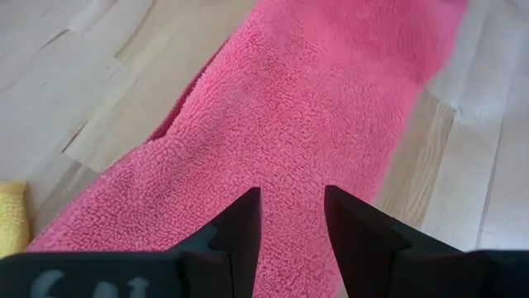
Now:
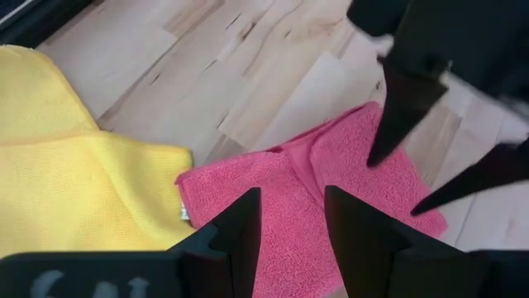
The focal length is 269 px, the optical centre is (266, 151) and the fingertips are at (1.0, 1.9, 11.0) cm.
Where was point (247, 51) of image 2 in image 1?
[126, 16]
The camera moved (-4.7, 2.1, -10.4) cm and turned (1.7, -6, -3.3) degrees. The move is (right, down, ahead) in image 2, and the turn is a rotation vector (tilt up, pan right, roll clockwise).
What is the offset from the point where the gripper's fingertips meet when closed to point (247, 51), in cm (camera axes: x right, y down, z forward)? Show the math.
Same point in image 1: (126, 16)
Lens distortion: small
Without the rotation = (126, 16) rotated by (-1.7, 6, 3.3) degrees = (169, 25)
Parallax in x = 169 − 247 = -78 px
Pixels from centre = 169 − 266 = -97 px
Depth = (focal length × move right − pixels from centre × move ahead) / parallax = (269 × (-4.7) − (-97) × (-10.4)) / (-78) = (-1264.3 − 1008.8) / (-78) = -2273.1 / (-78) = 29.1 cm
Right of the camera = (x − centre x) × depth / focal length = (247 − 266) × 29.1 / 269 = -2.1 cm
Down from the camera = (y − centre y) × depth / focal length = (51 − 151) × 29.1 / 269 = -10.8 cm
Offset = (right, down, depth) − fingertips = (-2.1, -10.8, 29.1) − (1.0, 1.9, 11.0) = (-3.1, -12.7, 18.1) cm
Would the fingertips close on that exact spot? no
